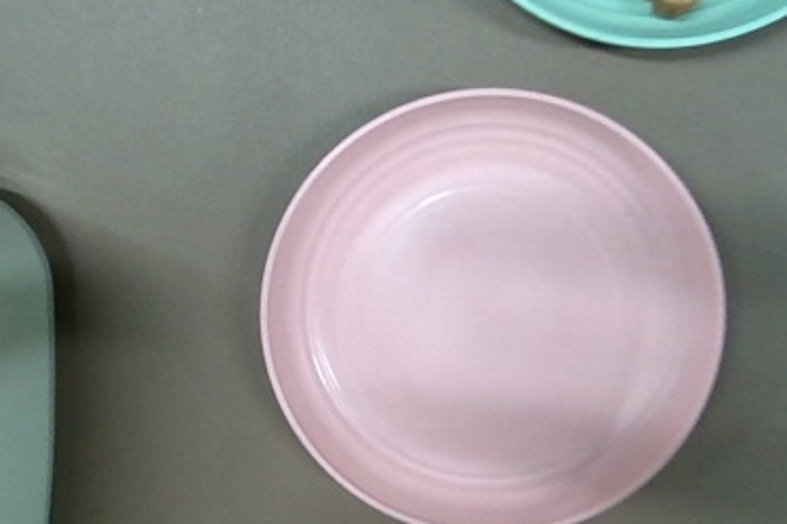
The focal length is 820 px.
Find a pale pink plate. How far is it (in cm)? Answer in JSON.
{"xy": [495, 308], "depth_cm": 37.0}
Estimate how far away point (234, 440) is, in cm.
39.9
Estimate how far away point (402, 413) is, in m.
0.386
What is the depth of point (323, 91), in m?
0.354
